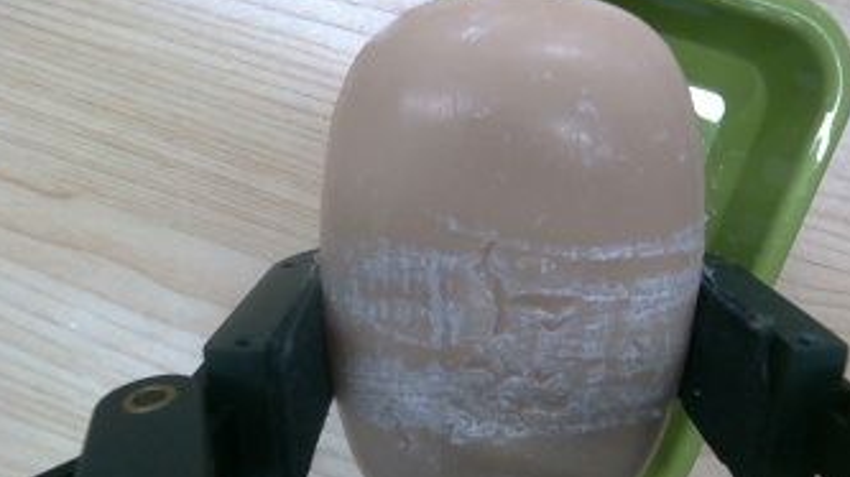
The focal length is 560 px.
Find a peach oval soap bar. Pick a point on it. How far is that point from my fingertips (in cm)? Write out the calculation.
Where the fingertips would meet: pixel (512, 302), depth ≈ 11.2 cm
Peach oval soap bar: pixel (511, 218), depth ≈ 6.9 cm
Ahead = object depth − fingertip depth = 6.9 − 11.2 = -4.3 cm
Right of the fingertips ≈ -0.3 cm
Down from the fingertips ≈ -1.3 cm
Total distance = √(ahead² + right² + down²) = √((-4.3)² + (-0.3)² + (-1.3)²) = 4.5 cm
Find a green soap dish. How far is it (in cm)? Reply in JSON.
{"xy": [761, 47], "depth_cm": 12.4}
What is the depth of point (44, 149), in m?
0.17
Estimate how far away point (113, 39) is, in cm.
16.2
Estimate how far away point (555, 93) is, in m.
0.07
